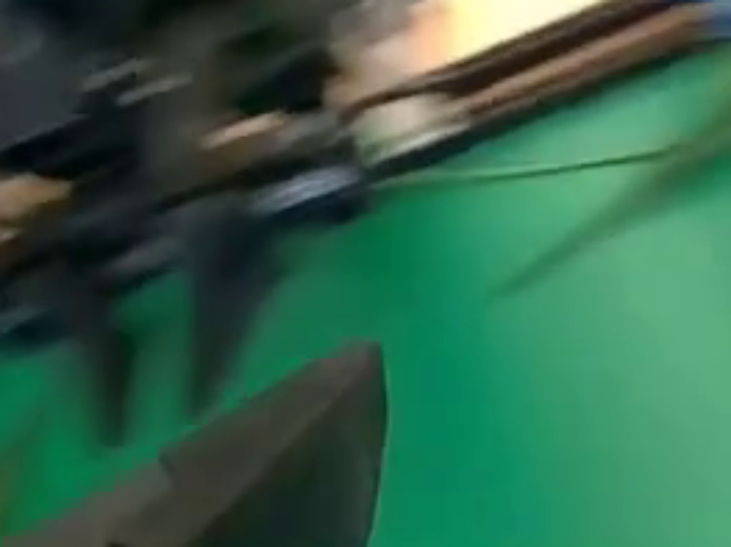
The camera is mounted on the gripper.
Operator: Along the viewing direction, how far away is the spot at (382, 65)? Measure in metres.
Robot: Approx. 0.711 m
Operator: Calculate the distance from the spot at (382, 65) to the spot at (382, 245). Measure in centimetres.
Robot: Approx. 16.8 cm
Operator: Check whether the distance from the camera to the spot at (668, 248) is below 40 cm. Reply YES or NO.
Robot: NO
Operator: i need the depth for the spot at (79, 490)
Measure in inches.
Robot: Approx. 24.1 in
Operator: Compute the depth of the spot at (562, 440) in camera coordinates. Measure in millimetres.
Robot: Approx. 476 mm
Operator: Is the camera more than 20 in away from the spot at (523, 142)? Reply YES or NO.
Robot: YES
